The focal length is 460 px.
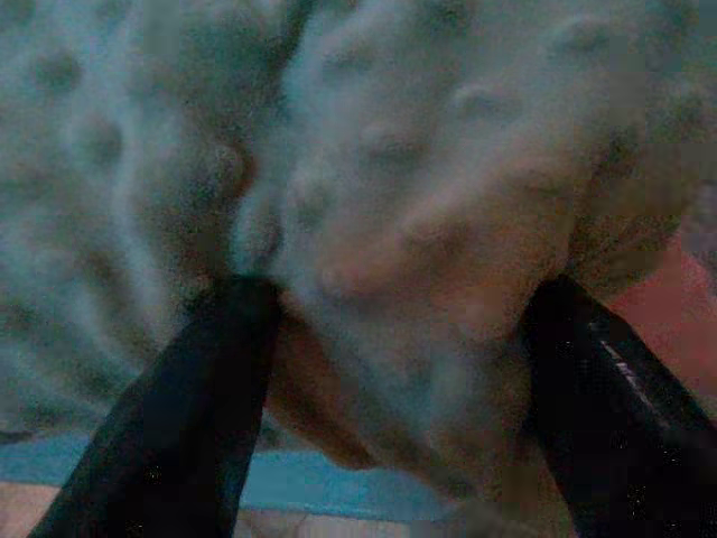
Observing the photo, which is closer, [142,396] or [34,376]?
[142,396]

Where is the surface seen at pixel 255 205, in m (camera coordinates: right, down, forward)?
(-0.019, -0.012, 0.086)

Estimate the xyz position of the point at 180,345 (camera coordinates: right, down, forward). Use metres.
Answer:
(-0.028, 0.012, 0.071)

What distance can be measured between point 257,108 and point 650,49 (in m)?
0.069

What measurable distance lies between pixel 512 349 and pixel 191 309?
0.194 feet

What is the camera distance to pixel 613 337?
0.069m

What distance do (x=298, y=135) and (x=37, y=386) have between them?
7.4 cm

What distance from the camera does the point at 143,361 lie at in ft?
0.294

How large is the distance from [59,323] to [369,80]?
7.4cm

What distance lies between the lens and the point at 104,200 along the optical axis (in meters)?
0.084

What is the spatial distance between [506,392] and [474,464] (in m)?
0.017

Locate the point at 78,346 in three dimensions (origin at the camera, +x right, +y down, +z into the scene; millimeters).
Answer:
(-55, 16, 89)

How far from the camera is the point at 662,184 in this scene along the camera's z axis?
0.085m

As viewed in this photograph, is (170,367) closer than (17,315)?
Yes

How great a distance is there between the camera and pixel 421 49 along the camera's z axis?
0.078 meters

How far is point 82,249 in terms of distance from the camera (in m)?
0.085

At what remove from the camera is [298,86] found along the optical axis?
83 mm

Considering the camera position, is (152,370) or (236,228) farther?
(236,228)

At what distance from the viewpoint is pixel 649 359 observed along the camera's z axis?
2.62 inches

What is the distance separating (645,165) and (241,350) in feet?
0.258

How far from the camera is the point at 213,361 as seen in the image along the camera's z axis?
68 millimetres
